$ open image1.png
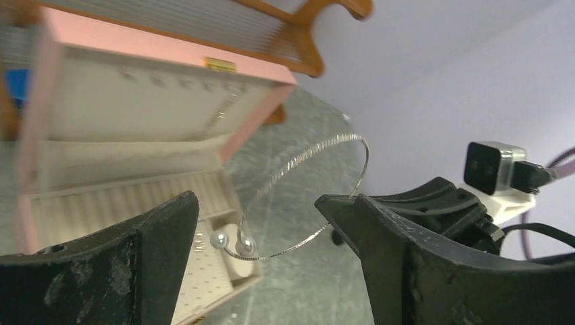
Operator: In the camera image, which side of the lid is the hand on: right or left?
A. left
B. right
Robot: B
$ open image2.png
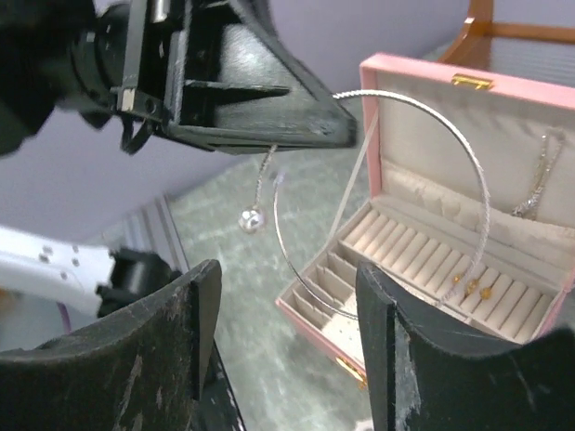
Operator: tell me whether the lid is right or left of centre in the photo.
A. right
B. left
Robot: A
